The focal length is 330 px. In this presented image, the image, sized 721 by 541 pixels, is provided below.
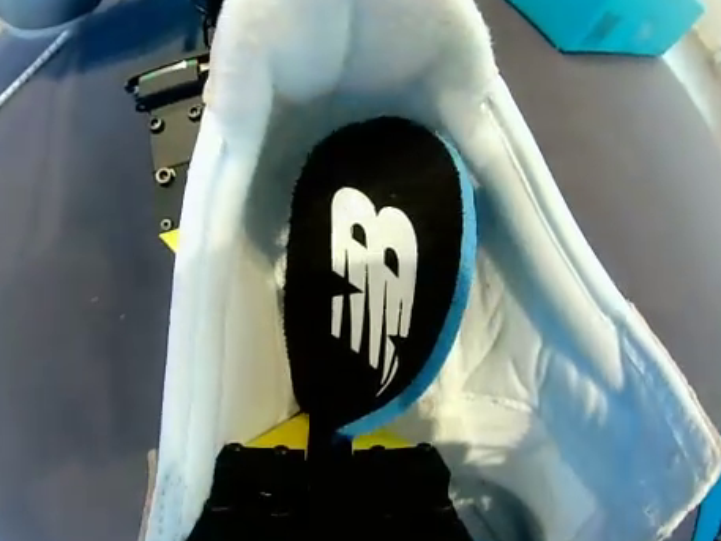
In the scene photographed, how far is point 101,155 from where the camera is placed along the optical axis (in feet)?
0.472

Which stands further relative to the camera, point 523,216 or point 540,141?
point 540,141

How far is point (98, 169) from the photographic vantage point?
14.2 centimetres

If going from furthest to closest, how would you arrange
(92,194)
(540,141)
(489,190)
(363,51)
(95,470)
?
(540,141) → (92,194) → (95,470) → (489,190) → (363,51)

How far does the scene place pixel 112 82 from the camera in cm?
15.5

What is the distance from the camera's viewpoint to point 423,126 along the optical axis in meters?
0.075

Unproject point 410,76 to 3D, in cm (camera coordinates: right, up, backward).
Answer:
(1.1, 4.1, -6.1)

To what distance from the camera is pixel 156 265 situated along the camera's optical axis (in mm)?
135

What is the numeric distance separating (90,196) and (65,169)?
1.57 inches

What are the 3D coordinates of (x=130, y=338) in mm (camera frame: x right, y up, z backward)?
(-108, -31, -127)

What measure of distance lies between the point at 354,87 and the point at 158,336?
130 mm

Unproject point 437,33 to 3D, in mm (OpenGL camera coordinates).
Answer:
(15, 42, -47)

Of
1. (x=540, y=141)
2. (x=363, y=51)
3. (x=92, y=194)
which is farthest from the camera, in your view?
(x=540, y=141)

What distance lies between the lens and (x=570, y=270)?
0.214 feet

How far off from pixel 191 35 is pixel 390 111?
0.197 meters

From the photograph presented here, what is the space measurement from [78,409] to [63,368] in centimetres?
2.4

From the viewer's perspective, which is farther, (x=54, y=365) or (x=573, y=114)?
(x=573, y=114)

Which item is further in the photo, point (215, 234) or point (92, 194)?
point (92, 194)

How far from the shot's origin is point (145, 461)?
11.5 cm

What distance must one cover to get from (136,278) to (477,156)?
0.150 meters

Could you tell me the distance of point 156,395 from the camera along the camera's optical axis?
4.85 inches

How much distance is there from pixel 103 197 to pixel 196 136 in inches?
3.98

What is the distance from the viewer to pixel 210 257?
0.058 meters
